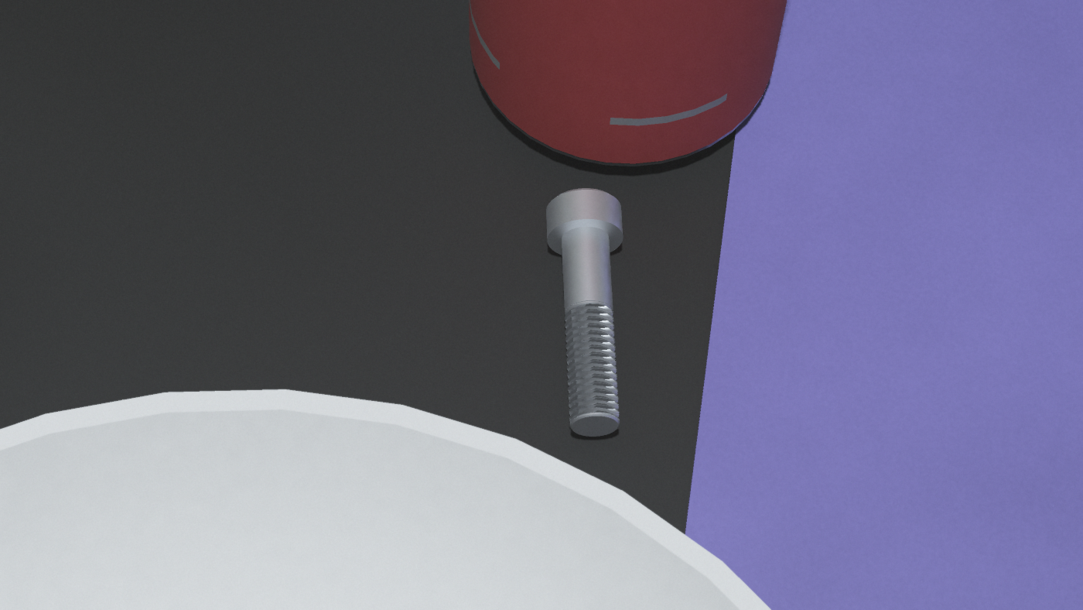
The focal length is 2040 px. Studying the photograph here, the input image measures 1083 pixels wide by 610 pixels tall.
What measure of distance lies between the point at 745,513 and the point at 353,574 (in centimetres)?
6.6

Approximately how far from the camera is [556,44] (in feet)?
1.037

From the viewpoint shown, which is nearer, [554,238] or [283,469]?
[283,469]

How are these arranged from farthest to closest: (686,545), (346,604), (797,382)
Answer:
1. (797,382)
2. (346,604)
3. (686,545)

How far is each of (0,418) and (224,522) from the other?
0.060 meters

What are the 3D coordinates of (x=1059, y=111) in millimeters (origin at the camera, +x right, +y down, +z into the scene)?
(90, -33, 353)

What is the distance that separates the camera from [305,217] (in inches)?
13.39

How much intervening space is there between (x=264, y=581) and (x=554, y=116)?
9.5 cm

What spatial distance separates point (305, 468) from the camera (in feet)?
0.904

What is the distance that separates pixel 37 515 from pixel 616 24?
0.364 feet

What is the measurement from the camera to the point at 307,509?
279mm

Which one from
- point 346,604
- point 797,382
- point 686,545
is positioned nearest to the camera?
point 686,545

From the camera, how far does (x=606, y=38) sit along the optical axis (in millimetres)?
311

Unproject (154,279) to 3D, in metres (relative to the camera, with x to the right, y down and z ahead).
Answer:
(-0.063, -0.004, 0.334)

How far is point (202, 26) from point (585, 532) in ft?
0.450

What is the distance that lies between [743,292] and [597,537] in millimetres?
78

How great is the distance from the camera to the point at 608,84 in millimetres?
321

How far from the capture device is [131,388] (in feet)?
1.062

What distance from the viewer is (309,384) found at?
325 mm

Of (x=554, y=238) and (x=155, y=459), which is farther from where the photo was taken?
(x=554, y=238)

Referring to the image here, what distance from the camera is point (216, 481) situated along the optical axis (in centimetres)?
27.6

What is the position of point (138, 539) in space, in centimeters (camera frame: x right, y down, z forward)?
(-5.5, 3.2, 27.9)
